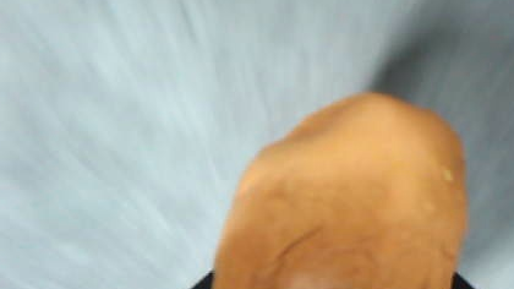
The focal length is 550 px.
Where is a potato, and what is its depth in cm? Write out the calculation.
Position in the image: (338, 272)
Edges: (215, 267), (455, 271)
Size in the image = sqrt((455 - 215)^2 + (271 - 267)^2) = 240 px
Real size: about 4.2 cm
Depth = focal length * real size / size in the image = 550 * 4.2 / 240 = 9.6 cm
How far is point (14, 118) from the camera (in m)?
0.198
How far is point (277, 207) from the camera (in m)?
0.098
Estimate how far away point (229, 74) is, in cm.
17.0
